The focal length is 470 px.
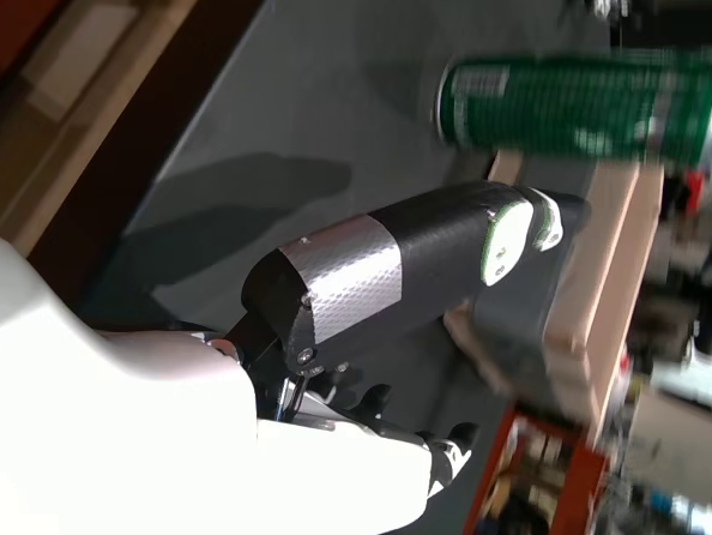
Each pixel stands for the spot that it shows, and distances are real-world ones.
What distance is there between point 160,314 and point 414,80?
0.157m

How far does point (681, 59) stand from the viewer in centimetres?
19.4

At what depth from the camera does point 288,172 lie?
6.77 inches

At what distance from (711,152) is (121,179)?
222 mm

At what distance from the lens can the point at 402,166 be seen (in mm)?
231

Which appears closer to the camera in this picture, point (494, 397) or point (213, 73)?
point (213, 73)

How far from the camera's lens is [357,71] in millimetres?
190

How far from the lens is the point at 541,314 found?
0.849 ft

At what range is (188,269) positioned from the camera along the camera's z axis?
14.7cm

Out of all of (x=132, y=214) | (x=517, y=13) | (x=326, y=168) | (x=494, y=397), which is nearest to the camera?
(x=132, y=214)

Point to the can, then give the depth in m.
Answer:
(587, 91), 0.207 m

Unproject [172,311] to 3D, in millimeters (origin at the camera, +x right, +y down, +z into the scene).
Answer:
(-56, 13, 145)

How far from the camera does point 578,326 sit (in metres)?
0.248

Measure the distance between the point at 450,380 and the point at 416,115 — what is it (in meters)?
0.196

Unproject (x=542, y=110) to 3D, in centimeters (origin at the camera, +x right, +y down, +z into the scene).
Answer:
(8.8, -7.4, 21.8)

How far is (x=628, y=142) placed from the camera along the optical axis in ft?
0.670

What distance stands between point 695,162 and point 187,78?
0.663 feet

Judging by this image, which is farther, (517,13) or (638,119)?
(517,13)
